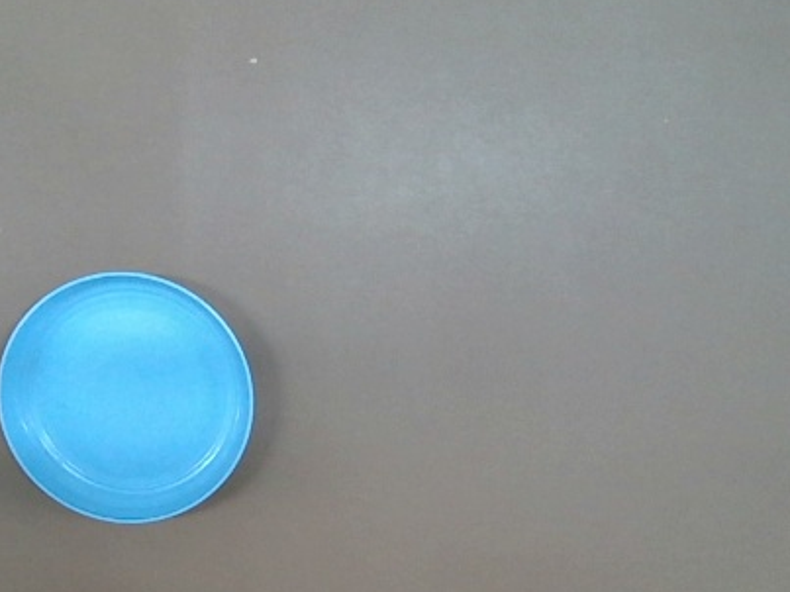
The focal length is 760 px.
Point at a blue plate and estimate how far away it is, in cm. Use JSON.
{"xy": [126, 391], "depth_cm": 59.6}
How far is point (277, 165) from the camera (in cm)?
57.1
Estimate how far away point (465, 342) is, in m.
0.596
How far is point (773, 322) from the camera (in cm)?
59.3
